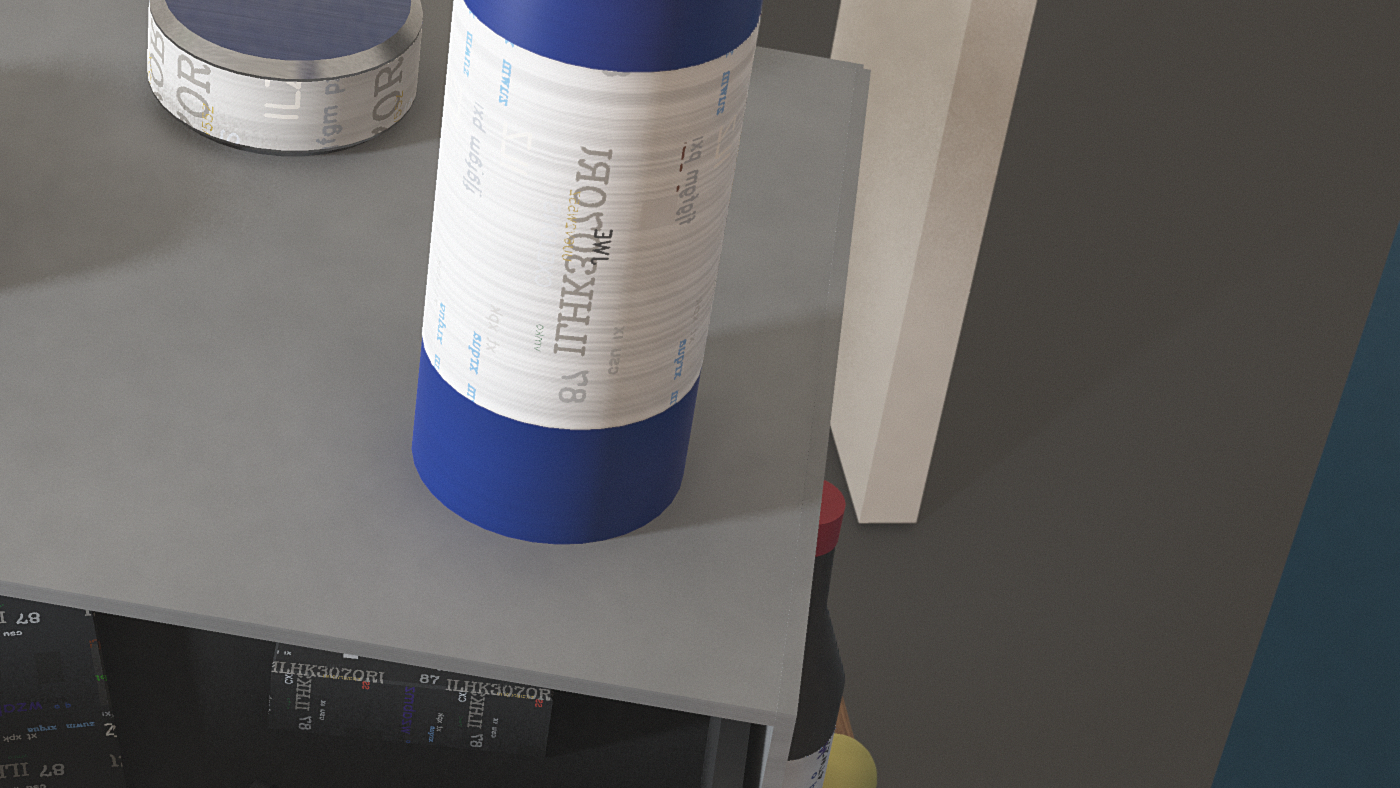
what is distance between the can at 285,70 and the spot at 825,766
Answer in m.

0.47 meters

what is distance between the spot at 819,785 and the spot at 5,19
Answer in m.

0.50 meters

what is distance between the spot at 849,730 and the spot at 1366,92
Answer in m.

2.13 meters

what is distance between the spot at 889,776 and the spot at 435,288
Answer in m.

1.71 meters

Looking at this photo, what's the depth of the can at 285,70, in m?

0.92 meters

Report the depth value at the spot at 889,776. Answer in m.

2.46 meters

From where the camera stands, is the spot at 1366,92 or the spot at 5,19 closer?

the spot at 5,19

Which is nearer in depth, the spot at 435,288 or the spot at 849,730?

the spot at 435,288

